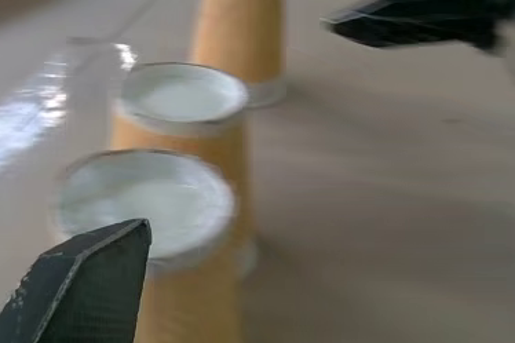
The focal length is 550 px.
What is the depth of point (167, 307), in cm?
15.7
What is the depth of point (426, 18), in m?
0.240
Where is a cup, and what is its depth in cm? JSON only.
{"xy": [238, 28], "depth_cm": 34.5}
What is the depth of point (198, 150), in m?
0.213
